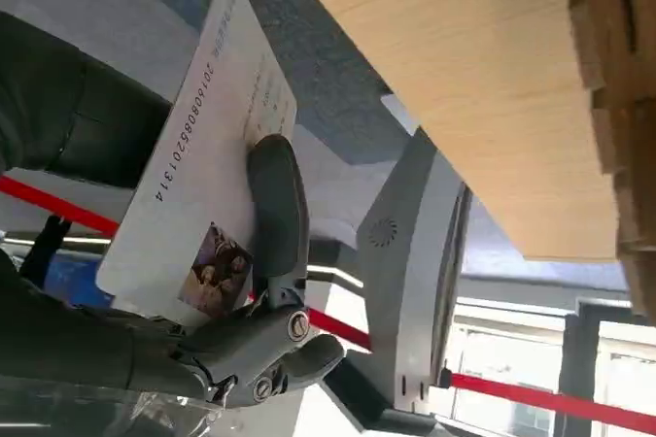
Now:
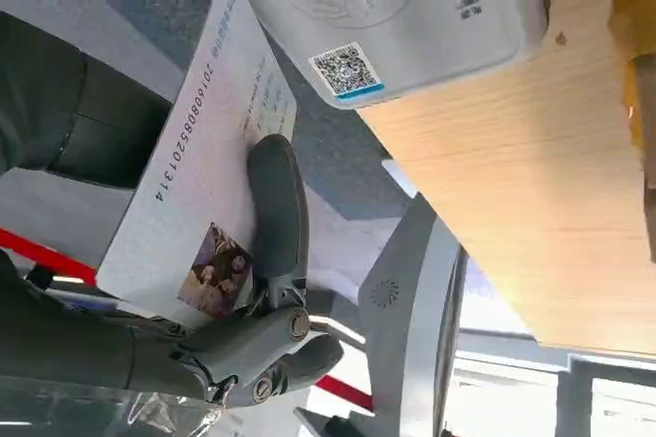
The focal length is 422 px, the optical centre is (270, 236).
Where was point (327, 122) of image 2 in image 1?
[322, 58]
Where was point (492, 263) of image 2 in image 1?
[461, 150]
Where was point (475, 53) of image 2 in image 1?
out of view
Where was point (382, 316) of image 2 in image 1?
[380, 256]
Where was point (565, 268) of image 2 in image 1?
[539, 148]
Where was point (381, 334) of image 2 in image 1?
[379, 275]
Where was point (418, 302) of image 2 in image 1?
[416, 240]
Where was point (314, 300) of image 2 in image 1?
[319, 251]
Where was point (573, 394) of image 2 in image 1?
[580, 338]
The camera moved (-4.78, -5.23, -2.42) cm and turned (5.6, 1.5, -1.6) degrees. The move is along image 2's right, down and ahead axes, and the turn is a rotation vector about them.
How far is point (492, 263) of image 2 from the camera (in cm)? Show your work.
Same point in image 1: (461, 150)
Lens distortion: small
With the camera's turn undone = (461, 150) rotated by (-5.6, -1.5, 1.6) degrees = (447, 198)
Disparity in y = 198 - 263 = -65 px
Pixels from centre = 198 - 236 = -38 px
Depth = (focal length * move down - pixels from centre * move ahead) / disparity = (422 * (-5.23) - (-38) * (-2.42)) / (-65) = (-2207.06 - 91.96) / (-65) = -2299.02 / (-65) = 35.4 cm
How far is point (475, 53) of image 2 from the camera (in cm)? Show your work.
Same point in image 1: out of view, so can't triangulate
Depth: about 14.0 cm
